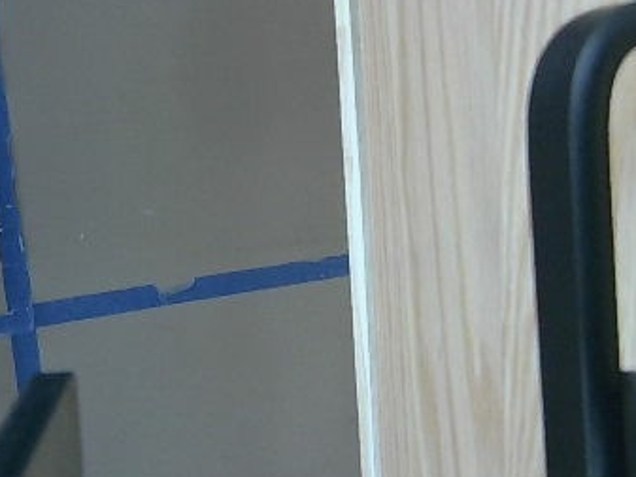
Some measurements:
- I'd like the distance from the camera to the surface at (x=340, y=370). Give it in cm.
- 39.1 centimeters.
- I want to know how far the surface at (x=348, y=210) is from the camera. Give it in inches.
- 14.8 inches.
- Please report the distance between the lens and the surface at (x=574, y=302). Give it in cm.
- 14.4 centimeters.
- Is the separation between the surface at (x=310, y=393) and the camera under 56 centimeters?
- Yes.
